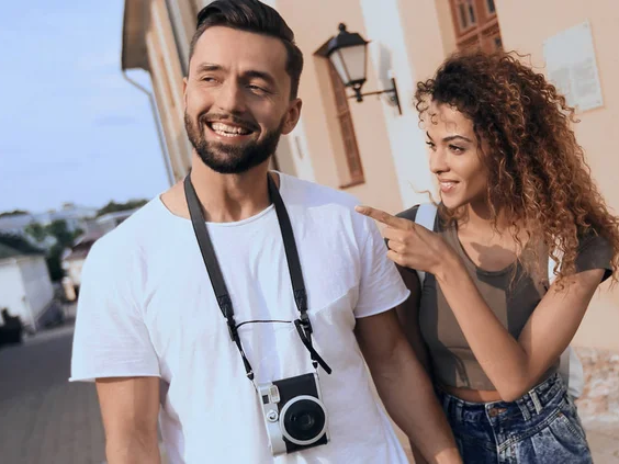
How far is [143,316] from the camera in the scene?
1581 mm

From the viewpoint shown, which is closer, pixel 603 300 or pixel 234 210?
pixel 234 210

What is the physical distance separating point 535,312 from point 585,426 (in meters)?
2.55

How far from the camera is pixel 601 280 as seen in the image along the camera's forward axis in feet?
6.17

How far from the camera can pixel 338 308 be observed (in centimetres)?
170

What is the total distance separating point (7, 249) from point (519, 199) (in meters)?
51.0

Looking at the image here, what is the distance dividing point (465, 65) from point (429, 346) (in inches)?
33.2

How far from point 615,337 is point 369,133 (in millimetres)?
4038

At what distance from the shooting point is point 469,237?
6.65 feet

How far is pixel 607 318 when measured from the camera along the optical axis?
5.11m

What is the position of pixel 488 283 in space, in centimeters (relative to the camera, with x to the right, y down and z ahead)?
(51, 15, 193)

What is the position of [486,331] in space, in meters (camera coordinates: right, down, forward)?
(0.45, 0.25, 1.71)

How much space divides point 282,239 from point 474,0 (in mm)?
5109

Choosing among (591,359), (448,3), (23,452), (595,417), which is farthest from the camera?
(23,452)

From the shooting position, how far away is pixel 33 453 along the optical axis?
7.60m

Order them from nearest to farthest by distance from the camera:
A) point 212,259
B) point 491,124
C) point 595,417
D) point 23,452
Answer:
point 212,259 < point 491,124 < point 595,417 < point 23,452

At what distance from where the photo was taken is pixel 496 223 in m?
2.03

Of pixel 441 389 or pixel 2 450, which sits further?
pixel 2 450

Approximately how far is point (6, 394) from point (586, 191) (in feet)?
45.7

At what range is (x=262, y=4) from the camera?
176cm

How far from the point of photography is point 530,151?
197cm

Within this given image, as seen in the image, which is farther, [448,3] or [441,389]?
[448,3]

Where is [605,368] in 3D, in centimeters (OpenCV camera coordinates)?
(212, 97, 480)
